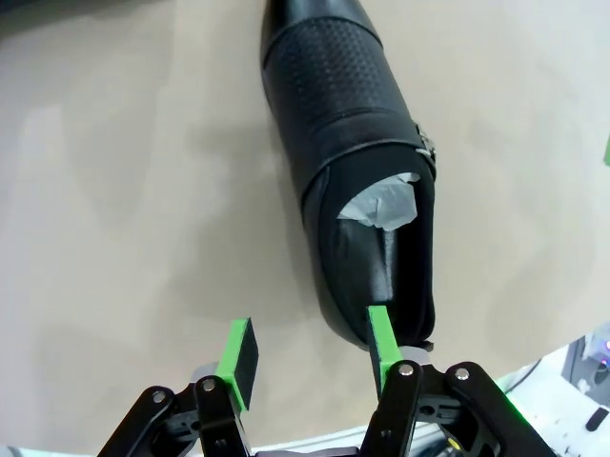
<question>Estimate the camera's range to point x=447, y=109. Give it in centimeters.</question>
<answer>26.0 cm from the camera.</answer>
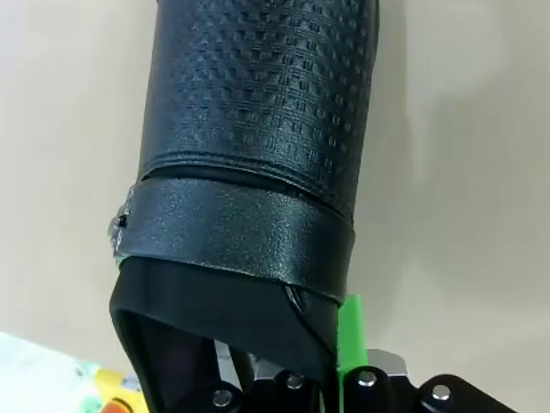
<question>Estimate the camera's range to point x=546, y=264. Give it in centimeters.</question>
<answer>20.7 cm from the camera.</answer>
